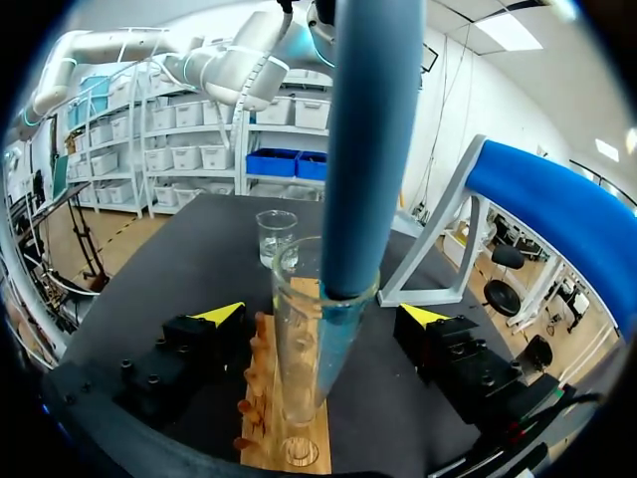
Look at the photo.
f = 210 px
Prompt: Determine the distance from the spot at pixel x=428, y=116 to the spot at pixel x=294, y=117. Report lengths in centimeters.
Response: 154.5

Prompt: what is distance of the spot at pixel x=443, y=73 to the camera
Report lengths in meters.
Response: 1.632

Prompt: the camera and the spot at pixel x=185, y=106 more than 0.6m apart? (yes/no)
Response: yes

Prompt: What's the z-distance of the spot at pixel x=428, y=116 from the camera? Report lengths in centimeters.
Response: 191.2

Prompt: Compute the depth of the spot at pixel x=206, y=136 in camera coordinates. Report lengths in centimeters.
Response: 182.4

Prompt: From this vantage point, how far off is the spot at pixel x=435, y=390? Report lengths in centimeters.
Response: 17.1

